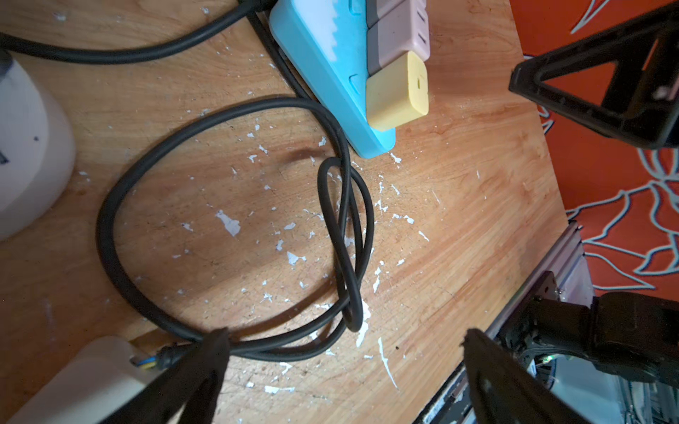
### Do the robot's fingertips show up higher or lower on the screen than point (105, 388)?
Higher

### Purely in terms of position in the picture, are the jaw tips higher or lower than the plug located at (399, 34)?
Lower

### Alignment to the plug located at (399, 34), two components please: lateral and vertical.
Right 4.4 centimetres, then up 11.5 centimetres

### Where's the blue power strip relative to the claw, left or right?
Left

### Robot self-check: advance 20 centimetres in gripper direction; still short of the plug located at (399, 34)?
No

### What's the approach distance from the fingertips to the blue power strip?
Approx. 14.4 centimetres

